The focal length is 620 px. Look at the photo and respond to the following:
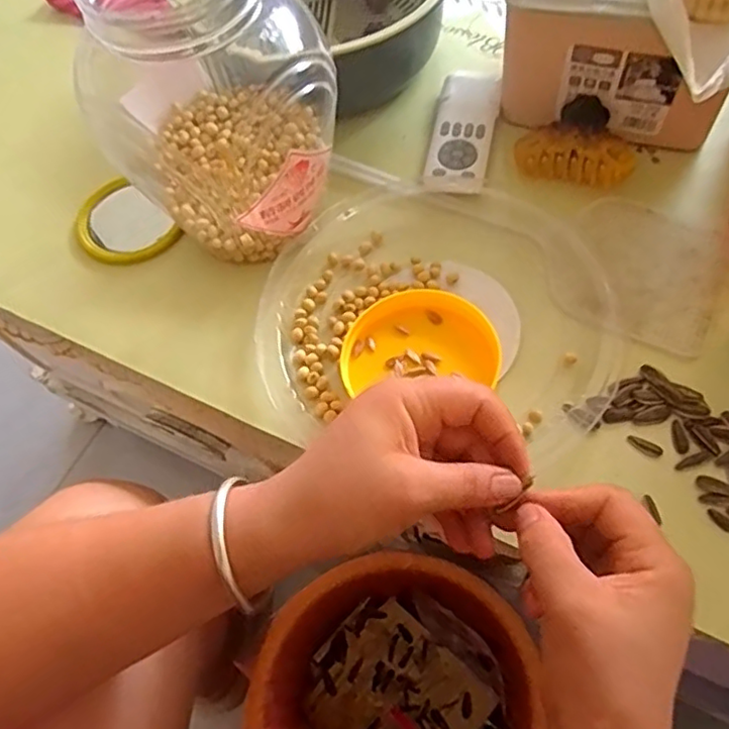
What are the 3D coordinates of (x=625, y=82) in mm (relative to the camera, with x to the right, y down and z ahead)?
(185, -199, 438)

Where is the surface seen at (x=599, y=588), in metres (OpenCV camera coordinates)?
(0.095, 0.091, 0.242)

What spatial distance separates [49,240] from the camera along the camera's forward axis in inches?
20.30

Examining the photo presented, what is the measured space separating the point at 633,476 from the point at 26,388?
1179 millimetres

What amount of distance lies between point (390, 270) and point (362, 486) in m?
0.212

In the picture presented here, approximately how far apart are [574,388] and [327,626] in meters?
0.356

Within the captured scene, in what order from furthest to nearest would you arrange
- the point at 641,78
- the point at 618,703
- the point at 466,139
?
the point at 466,139, the point at 641,78, the point at 618,703

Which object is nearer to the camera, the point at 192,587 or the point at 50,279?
the point at 192,587

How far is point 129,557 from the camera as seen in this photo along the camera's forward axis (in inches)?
11.51

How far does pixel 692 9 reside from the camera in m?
0.381

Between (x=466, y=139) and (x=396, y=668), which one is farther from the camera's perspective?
(x=396, y=668)

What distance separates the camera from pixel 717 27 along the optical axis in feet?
1.245

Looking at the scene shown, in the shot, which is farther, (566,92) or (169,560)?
(566,92)

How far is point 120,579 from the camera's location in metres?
0.291

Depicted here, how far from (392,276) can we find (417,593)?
322 millimetres

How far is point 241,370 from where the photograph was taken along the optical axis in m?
0.418

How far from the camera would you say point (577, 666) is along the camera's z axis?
0.236 metres

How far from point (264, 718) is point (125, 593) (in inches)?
11.96

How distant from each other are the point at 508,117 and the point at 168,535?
1.332ft

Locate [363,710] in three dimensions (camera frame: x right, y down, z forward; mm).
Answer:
(0, 325, 570)

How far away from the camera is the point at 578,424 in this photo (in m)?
0.363

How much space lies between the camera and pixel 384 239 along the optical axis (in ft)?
1.520

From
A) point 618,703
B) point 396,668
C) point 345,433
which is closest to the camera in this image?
point 618,703
